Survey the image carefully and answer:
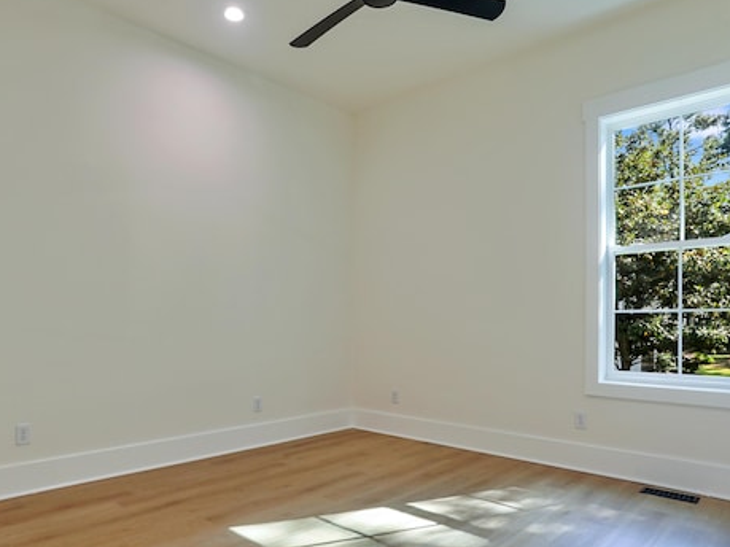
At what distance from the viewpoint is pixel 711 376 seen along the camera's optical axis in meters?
3.26

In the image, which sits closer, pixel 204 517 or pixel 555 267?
pixel 204 517

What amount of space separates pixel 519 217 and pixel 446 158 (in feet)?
2.81

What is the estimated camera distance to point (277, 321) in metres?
4.35

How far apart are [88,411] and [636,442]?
137 inches

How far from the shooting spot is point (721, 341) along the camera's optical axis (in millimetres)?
3235

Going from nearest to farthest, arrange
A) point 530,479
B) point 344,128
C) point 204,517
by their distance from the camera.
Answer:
point 204,517
point 530,479
point 344,128

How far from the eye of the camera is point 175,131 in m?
3.70

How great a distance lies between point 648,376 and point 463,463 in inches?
53.3

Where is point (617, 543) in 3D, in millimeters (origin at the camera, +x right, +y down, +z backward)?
(1148, 1231, -2385)

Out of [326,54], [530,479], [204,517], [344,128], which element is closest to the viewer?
[204,517]

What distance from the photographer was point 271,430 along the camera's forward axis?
13.7 feet

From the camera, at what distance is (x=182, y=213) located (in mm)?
3714

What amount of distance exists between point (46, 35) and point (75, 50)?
0.55 feet

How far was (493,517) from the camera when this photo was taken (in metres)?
2.66

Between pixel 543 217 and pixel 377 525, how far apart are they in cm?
247

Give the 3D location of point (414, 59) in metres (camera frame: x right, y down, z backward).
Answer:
(0.37, -1.65, -4.10)

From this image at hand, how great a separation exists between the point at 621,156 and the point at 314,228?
2487mm

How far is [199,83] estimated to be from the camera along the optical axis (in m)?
3.87

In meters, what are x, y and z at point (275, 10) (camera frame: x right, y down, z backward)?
(-0.58, -1.70, -3.39)

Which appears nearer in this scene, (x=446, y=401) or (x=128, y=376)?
(x=128, y=376)

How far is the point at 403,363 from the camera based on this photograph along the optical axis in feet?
15.2
